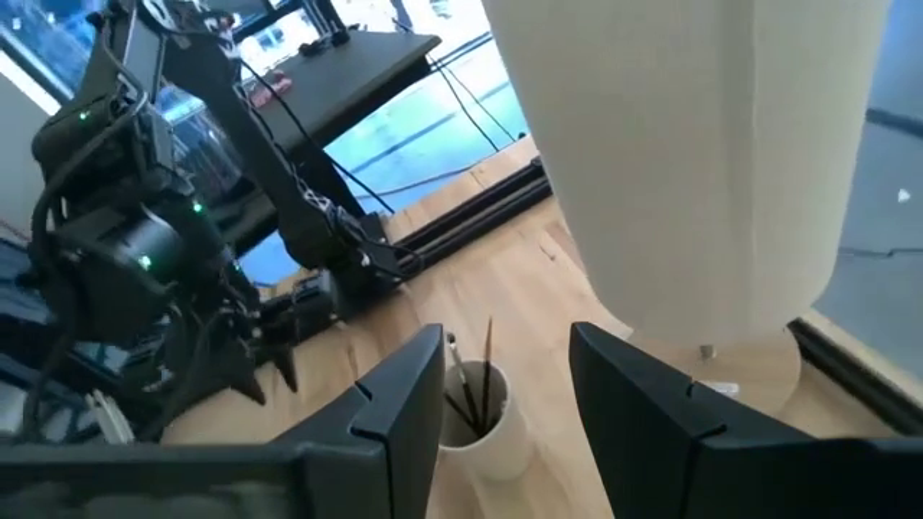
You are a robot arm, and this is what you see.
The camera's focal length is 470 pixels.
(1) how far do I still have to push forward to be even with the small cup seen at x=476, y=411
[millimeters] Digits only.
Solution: 257
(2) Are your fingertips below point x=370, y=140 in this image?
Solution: yes
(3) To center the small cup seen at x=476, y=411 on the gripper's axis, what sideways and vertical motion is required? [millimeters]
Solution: 6 to the left and 226 down
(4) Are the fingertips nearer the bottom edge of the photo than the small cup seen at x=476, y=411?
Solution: no
